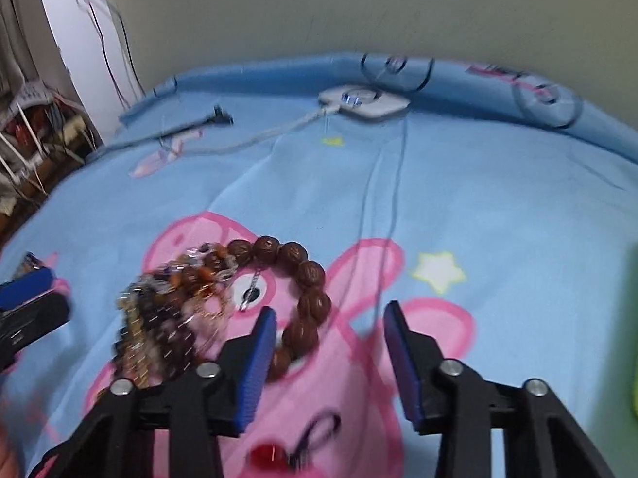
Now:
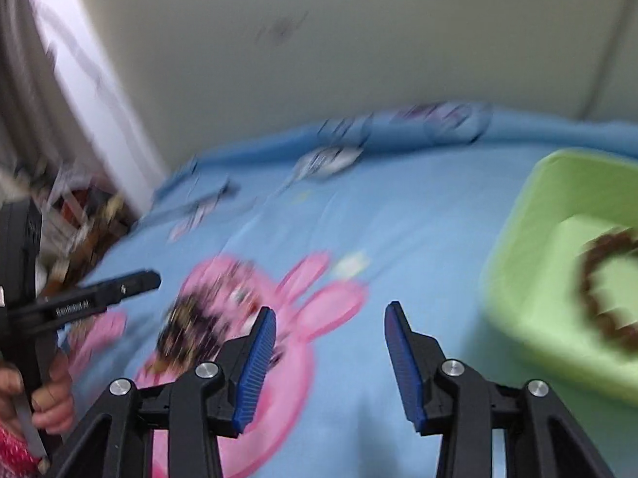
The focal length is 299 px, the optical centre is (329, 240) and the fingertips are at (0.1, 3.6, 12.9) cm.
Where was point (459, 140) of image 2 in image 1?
[546, 121]
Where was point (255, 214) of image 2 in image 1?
[261, 156]
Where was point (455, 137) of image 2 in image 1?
[545, 115]
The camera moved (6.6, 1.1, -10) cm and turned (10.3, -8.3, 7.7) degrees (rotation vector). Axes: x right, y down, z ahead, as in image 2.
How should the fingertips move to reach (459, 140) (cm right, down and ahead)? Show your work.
In image 1: (546, 121)
Lens distortion: too large to triangulate
Depth ≈ 29.7 cm
Right of the camera ≈ 14.5 cm
Down from the camera ≈ -11.1 cm
Offset = (right, down, depth) − fingertips = (14.5, -11.1, 29.7) − (0.1, 3.6, 12.9) = (14.4, -14.7, 16.8) cm
If I closed now, would that point be between the fingertips? no
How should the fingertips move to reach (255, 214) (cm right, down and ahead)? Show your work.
In image 1: (261, 156)
Lens distortion: small
Without the rotation = (261, 156) rotated by (-10.3, 8.3, -7.7) degrees = (300, 219)
Parallax in x = 300 − 255 = 45 px
Pixels from centre = 300 − 329 = -29 px
Depth = (focal length × move right − pixels from centre × move ahead) ÷ parallax = (299 × 6.6 − (-29) × (-10)) ÷ 45 = (1973.4 − 290) ÷ 45 = 1683.4 ÷ 45 = 37.4 cm
Right of the camera ≈ -9.4 cm
Down from the camera ≈ -3.3 cm
Offset = (right, down, depth) − fingertips = (-9.4, -3.3, 37.4) − (0.1, 3.6, 12.9) = (-9.5, -6.9, 24.5) cm
If I closed now, would that point be between the fingertips? no
